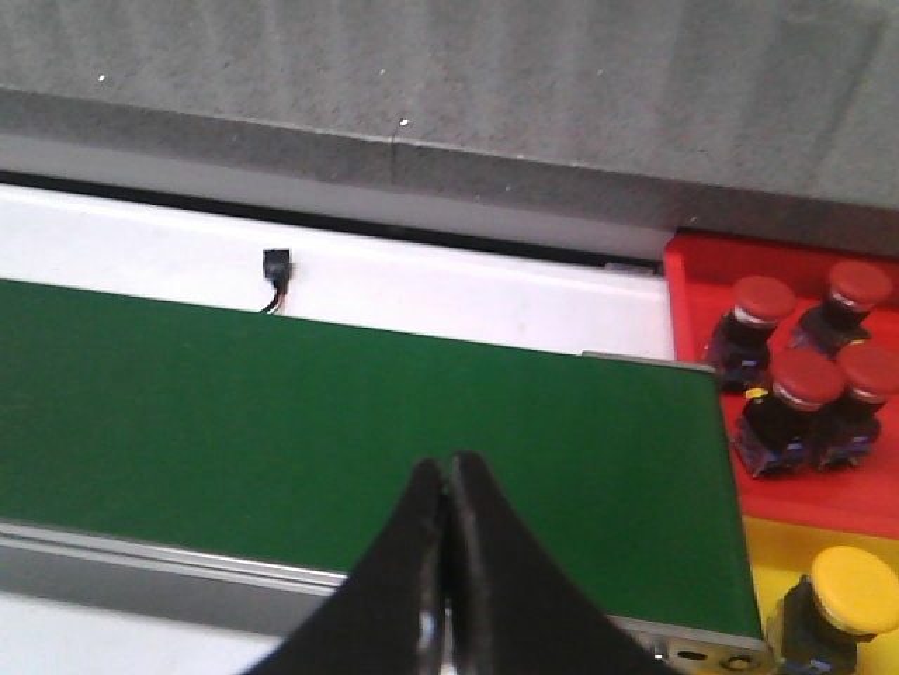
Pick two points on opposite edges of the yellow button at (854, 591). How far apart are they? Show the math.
Physical size ≈ 3.6 cm
Edge pixels: (854, 547), (854, 632)
Size in the image = 632 - 547 = 85 px
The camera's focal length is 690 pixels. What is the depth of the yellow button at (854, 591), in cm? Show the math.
Depth = focal length * physical size / size in the image = 690 * 3.6 / 85 = 29.2 cm
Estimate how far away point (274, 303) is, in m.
0.509
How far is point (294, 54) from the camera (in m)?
0.602
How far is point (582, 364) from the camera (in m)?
0.388
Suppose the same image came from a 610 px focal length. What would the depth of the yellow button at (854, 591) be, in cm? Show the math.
Depth = focal length * physical size / size in the image = 610 * 3.6 / 85 = 25.8 cm
